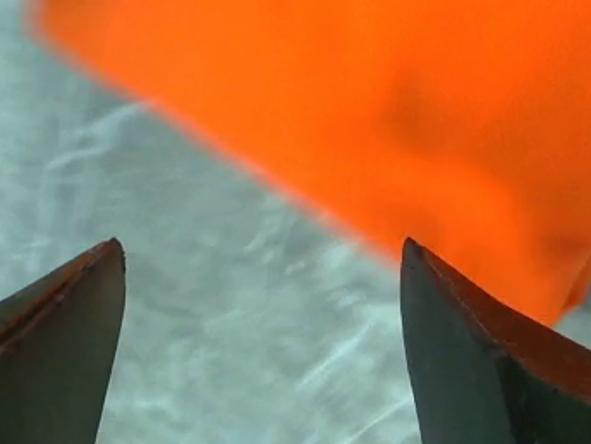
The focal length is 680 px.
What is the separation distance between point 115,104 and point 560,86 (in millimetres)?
208

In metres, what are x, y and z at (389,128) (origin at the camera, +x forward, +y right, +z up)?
(0.189, 0.026, 0.026)

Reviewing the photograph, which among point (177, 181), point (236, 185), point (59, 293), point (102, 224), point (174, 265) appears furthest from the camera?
point (102, 224)

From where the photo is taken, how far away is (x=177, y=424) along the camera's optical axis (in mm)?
379

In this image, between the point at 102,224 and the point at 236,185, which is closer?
the point at 236,185

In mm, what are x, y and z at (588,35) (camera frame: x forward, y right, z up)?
(145, 64, 41)

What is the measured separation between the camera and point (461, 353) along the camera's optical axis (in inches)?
3.83

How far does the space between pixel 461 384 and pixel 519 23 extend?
0.305ft

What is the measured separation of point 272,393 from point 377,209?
136 mm

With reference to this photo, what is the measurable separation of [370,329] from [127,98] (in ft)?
0.479

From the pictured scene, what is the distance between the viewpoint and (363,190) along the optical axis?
0.202 m

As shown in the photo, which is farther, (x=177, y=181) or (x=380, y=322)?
(x=177, y=181)

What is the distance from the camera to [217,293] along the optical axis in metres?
0.306

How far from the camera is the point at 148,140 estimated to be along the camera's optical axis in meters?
0.297

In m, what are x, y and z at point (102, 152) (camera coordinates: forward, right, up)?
(0.327, -0.094, 0.034)

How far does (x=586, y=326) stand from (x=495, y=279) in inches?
1.21

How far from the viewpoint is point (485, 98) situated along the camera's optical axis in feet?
0.543

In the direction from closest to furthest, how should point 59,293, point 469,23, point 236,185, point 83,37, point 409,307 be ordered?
point 59,293 → point 409,307 → point 469,23 → point 83,37 → point 236,185

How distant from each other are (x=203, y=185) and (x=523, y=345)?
0.679 ft

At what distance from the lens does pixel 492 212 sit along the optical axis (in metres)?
0.179

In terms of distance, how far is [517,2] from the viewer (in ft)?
0.500

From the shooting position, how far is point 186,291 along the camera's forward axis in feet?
1.059

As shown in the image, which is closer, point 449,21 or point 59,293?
point 59,293
